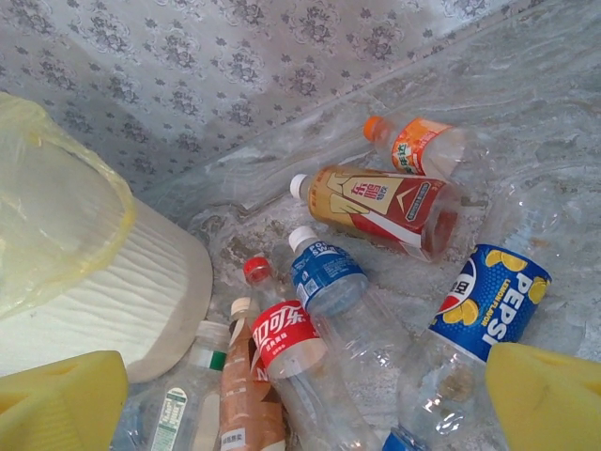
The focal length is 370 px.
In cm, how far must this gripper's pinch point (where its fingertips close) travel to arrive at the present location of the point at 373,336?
22.1

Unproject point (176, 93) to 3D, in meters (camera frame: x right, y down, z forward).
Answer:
(-0.186, -0.196, 0.541)

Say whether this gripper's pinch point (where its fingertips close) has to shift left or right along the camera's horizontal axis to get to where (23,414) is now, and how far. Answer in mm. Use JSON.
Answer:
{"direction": "left", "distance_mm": 48}

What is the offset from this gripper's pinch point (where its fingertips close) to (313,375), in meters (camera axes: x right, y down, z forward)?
(0.009, 0.095, 0.226)

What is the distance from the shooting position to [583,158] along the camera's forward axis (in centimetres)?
31.5

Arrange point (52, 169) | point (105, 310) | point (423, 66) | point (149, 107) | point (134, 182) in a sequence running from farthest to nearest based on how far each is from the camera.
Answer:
point (134, 182), point (149, 107), point (423, 66), point (105, 310), point (52, 169)

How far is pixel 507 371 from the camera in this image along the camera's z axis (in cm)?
8.4

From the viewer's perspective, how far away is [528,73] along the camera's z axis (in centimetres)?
38.0

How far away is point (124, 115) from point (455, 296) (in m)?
0.548

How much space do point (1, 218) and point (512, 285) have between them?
14.02 inches

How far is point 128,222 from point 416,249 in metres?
0.275

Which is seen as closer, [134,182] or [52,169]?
[52,169]

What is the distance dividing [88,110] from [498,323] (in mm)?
615

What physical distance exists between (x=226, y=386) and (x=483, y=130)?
0.362 m

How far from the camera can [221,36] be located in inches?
18.35

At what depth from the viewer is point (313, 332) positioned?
13.16 inches

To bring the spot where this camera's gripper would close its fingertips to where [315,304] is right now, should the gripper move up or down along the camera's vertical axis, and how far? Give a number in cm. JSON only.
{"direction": "down", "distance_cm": 3.5}

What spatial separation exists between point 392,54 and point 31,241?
46.0 centimetres

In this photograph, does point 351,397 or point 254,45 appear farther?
point 254,45

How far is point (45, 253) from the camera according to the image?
0.278 metres

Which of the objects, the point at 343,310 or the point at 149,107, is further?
the point at 149,107

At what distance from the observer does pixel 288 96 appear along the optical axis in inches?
21.57

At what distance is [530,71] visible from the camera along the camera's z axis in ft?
1.245

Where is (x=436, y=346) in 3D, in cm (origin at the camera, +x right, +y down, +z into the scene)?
(10.7, 9.6, 29.0)

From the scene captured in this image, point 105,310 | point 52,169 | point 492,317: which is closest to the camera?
point 492,317

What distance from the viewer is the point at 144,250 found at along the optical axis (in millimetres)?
391

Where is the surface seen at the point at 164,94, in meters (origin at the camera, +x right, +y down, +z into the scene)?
(-0.204, -0.196, 0.543)
